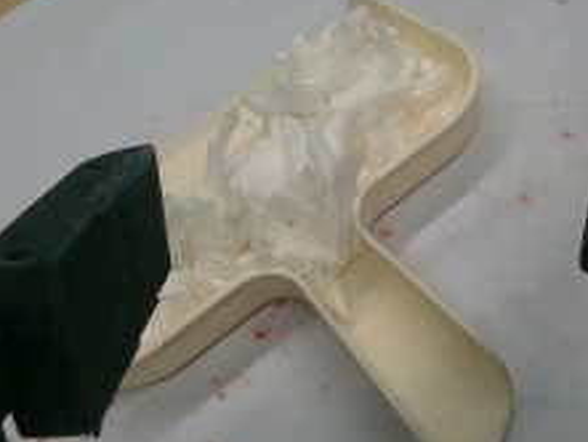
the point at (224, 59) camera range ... 0.28 m.
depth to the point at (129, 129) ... 0.27 m.
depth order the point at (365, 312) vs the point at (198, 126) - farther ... The point at (198, 126).
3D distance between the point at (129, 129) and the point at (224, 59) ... 0.06 m.
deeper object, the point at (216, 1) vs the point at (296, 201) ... The point at (216, 1).
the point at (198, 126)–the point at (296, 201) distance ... 0.10 m.
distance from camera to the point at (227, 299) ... 0.18 m.
